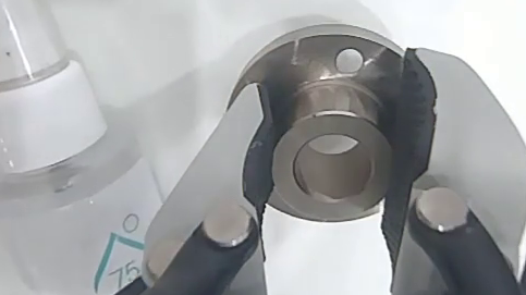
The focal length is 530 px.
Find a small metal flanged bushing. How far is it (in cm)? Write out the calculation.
Pixel: (328, 78)
Edges: (301, 218), (324, 25)
Apparent size = √((324 − 301)² + (218 − 25)²) = 194 px
Actual size ≈ 4.8 cm
Depth = focal length × actual size ÷ apparent size = 530 × 4.8 ÷ 194 = 13.1 cm
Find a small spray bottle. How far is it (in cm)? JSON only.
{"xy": [71, 194], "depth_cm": 12.4}
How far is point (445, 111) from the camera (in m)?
0.106
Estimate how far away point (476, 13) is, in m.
0.149
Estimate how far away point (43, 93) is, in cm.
12.4
